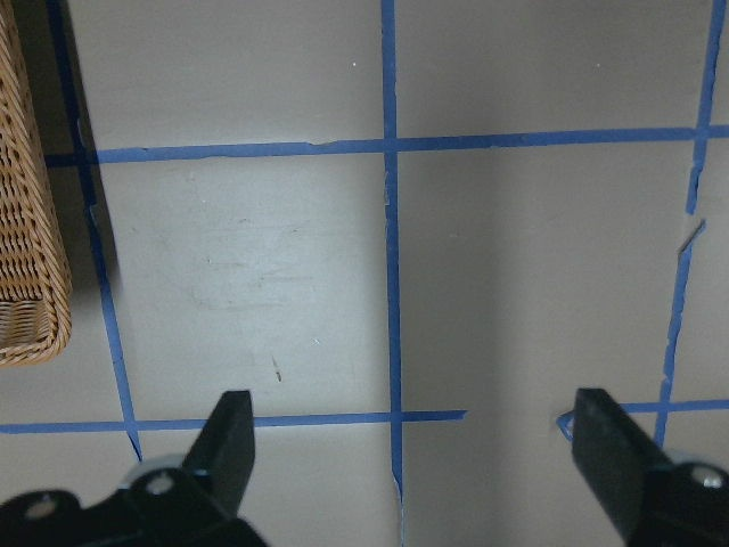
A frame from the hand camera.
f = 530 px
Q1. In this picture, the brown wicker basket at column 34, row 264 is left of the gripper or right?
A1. left

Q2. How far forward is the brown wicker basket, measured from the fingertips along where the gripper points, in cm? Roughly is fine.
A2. 25

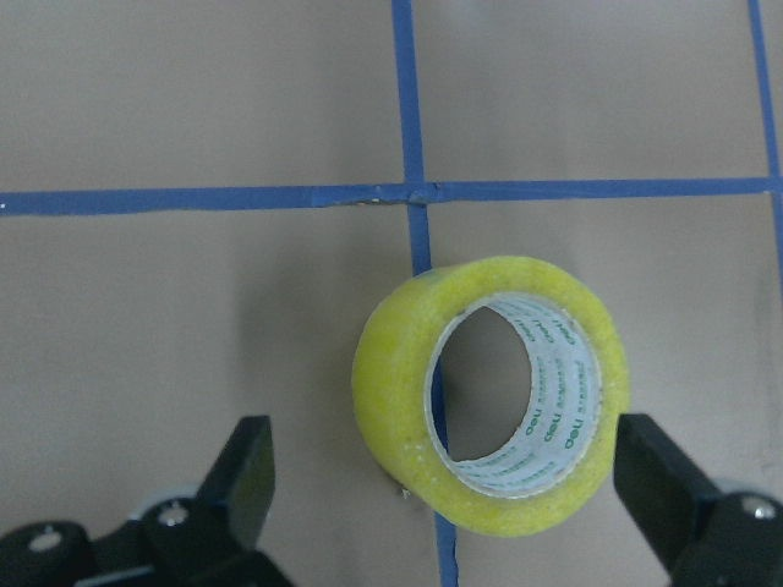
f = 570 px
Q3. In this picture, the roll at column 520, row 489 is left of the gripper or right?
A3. right

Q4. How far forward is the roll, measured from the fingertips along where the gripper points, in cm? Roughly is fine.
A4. 6

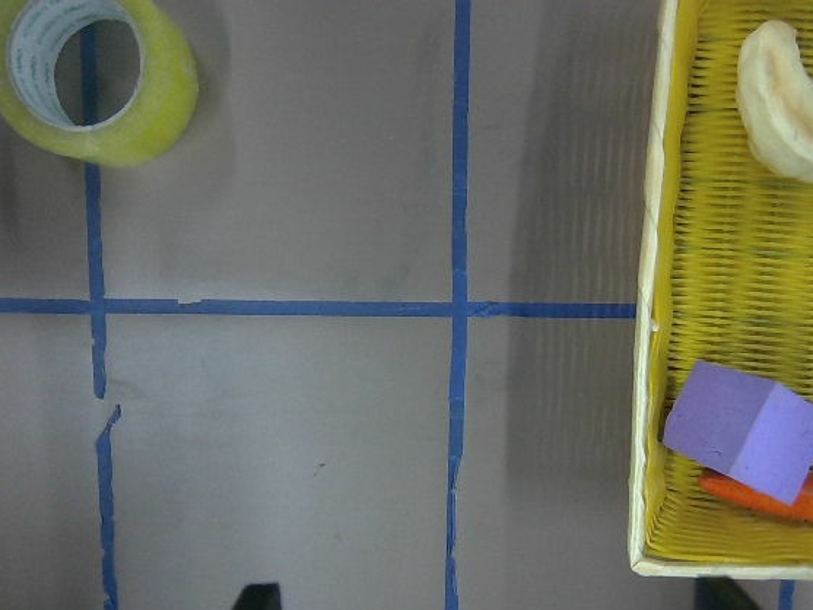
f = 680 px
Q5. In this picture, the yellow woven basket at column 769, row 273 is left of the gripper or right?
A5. right

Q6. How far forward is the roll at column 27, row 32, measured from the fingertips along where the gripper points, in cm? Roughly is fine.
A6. 26

